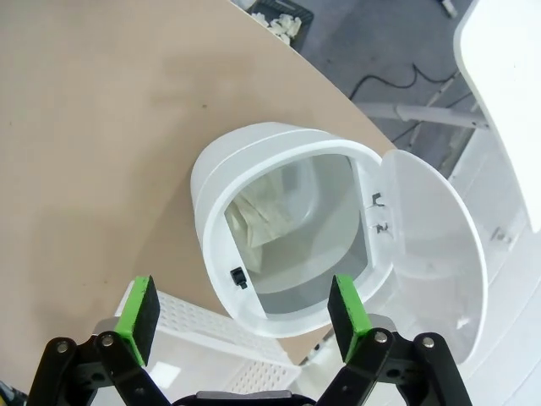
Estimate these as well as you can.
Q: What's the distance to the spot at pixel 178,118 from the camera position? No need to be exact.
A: I'd estimate 10in.
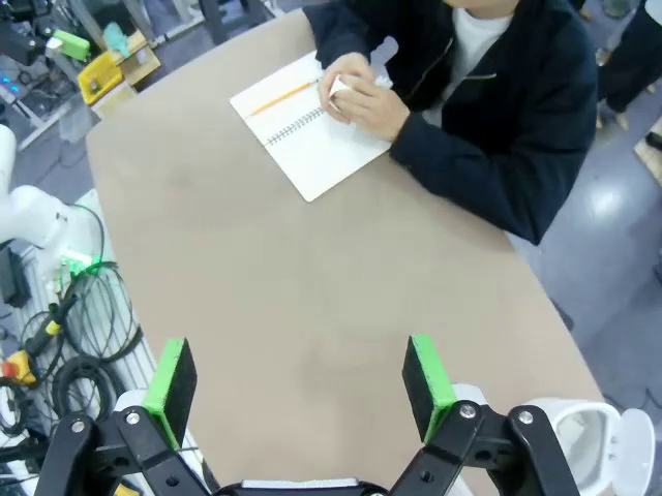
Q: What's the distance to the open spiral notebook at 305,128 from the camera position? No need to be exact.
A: I'd estimate 25in.
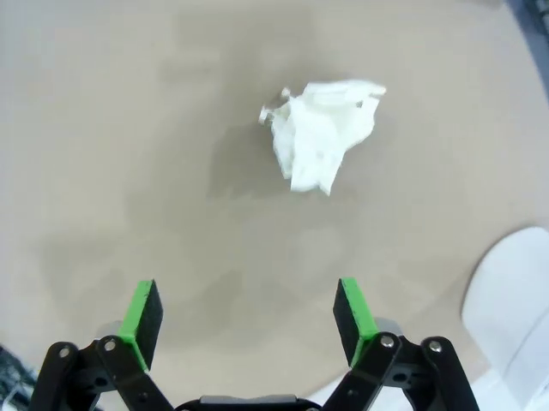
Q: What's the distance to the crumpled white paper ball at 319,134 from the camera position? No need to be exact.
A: I'd estimate 6in.
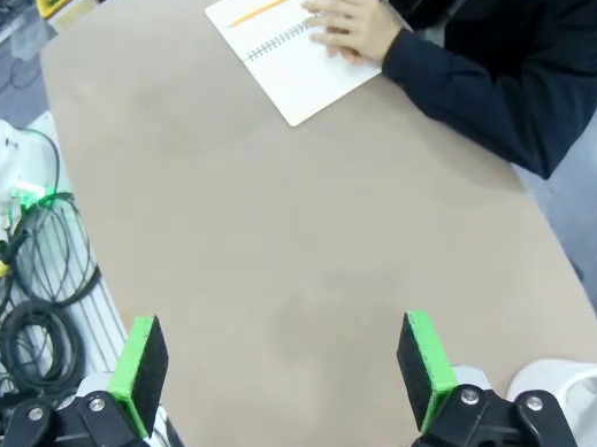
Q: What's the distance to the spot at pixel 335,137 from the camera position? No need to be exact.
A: I'd estimate 23in.
